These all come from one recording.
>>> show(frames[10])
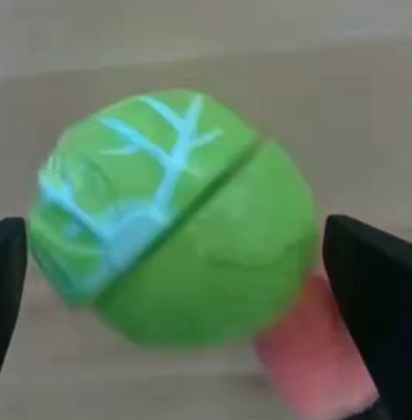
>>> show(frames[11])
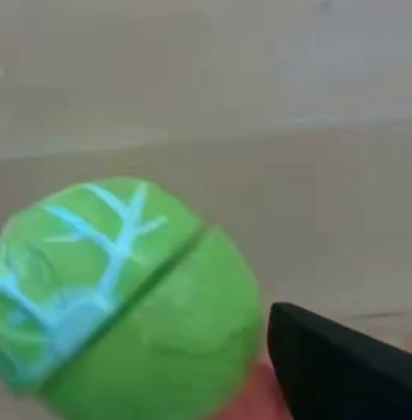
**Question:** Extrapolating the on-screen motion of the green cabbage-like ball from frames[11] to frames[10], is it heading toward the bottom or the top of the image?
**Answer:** the top

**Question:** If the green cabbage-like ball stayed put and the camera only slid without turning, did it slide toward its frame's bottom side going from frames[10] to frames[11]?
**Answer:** no

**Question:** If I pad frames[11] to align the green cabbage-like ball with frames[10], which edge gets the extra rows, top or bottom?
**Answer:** bottom

